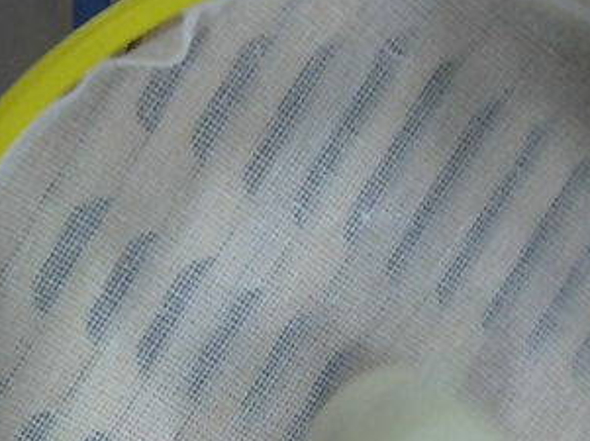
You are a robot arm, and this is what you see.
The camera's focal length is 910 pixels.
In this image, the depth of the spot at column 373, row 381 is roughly 22.9 cm.
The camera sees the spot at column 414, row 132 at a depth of 22.4 cm.
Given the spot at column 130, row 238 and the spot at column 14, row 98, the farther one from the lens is the spot at column 130, row 238.
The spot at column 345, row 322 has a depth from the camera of 22.7 cm.
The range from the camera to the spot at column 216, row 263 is 21.8 cm.
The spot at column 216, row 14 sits 20.4 cm from the camera.
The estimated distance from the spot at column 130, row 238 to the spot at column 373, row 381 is 7.1 cm.
